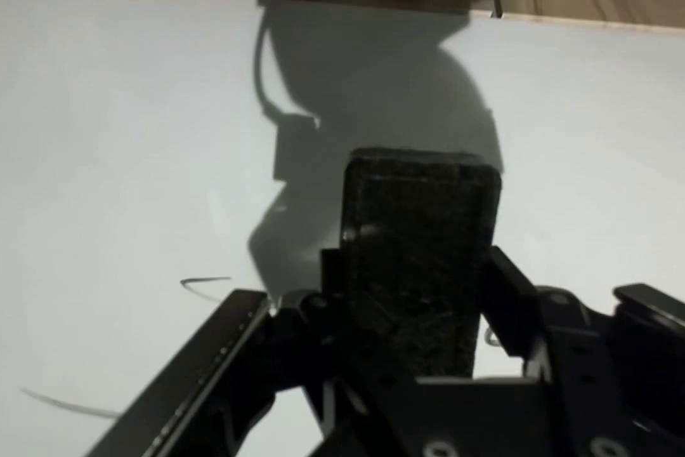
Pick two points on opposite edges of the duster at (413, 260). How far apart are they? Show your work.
Actual span ≈ 4.9 cm
Opposite edges: (339, 249), (481, 271)
Apparent span = √((481 - 339)² + (271 - 249)²) = 144 px
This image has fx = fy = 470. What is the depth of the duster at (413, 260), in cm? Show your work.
Depth = focal length · actual span / apparent span = 470 · 4.9 / 144 = 16.0 cm
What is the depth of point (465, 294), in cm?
16.0
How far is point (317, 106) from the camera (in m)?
0.414
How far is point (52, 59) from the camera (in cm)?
41.7
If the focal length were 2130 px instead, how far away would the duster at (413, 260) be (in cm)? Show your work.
Depth = focal length · actual span / apparent span = 2130 · 4.9 / 144 = 72.5 cm
